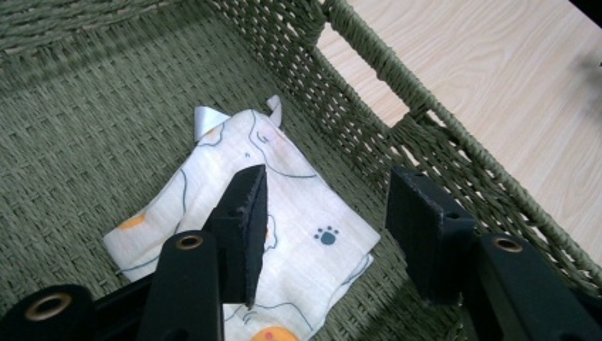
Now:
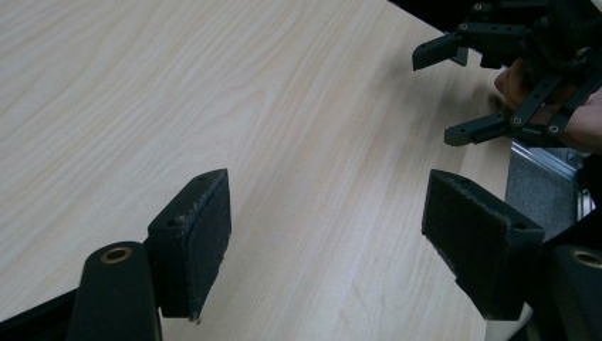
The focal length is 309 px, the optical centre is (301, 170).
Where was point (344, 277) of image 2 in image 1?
[547, 165]
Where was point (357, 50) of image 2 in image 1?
[561, 43]
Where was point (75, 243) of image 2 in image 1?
hidden
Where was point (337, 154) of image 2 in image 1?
[545, 100]
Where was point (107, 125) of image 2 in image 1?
[424, 41]
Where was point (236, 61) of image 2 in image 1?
[487, 28]
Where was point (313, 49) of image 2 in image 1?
[533, 34]
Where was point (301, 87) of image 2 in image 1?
[525, 55]
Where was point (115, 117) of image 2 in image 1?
[428, 38]
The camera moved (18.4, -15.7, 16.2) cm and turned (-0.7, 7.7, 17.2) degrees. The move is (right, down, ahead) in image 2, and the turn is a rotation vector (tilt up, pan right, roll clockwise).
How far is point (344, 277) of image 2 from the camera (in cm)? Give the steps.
Match in image 1: (547, 165)
Lens distortion: small
With the camera's turn undone = (547, 165) rotated by (0.7, -7.7, -17.2) degrees = (475, 101)
Shift in y = 101 - 277 = -176 px
Pixels from centre = 101 - 170 = -69 px
Depth = (focal length × move down - pixels from centre × move ahead) / shift = (309 × (-15.7) - (-69) × 16.2) / (-176) = (-4851.3 - (-1117.8)) / (-176) = -3733.5 / (-176) = 21.2 cm
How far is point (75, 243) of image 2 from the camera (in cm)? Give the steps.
Match in image 1: hidden, so can't triangulate
Estimated depth ≈ 18.2 cm
